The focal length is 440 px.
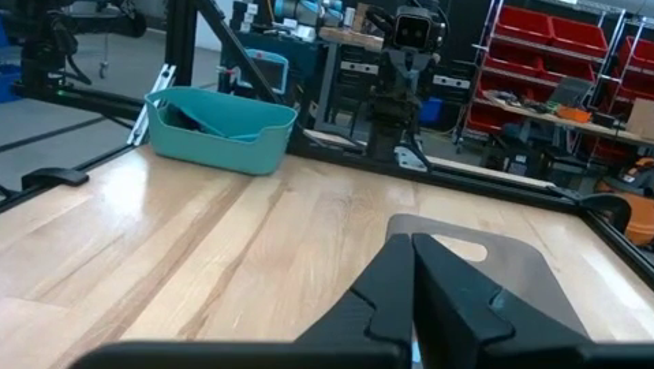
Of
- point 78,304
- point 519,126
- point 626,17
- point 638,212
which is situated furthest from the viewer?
point 626,17

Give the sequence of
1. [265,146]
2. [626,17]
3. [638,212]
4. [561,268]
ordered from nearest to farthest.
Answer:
[561,268], [265,146], [638,212], [626,17]

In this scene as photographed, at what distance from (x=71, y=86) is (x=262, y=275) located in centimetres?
58.9

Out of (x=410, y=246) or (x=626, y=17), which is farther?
(x=626, y=17)

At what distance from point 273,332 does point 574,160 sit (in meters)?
3.231

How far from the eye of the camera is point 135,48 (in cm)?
457.7

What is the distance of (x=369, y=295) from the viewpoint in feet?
0.236

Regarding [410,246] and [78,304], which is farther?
[78,304]

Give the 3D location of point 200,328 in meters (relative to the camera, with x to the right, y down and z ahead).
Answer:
(-0.094, 0.107, 0.342)

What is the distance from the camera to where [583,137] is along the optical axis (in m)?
3.284

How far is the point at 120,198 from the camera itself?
50.9 centimetres

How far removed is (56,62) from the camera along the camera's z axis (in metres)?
0.751

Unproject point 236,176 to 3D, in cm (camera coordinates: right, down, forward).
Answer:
(-12.2, -1.1, 62.2)

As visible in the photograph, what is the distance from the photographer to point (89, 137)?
2970 mm

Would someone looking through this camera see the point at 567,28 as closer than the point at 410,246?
No

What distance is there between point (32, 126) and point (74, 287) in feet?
10.207

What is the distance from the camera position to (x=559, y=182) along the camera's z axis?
301.3cm

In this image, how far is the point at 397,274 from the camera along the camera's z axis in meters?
0.081

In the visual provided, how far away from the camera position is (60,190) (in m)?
0.505

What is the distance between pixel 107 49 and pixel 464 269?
4.872m

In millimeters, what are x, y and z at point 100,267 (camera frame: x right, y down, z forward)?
(-189, 69, 391)

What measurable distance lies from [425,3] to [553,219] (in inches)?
15.61

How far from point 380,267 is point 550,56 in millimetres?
4037
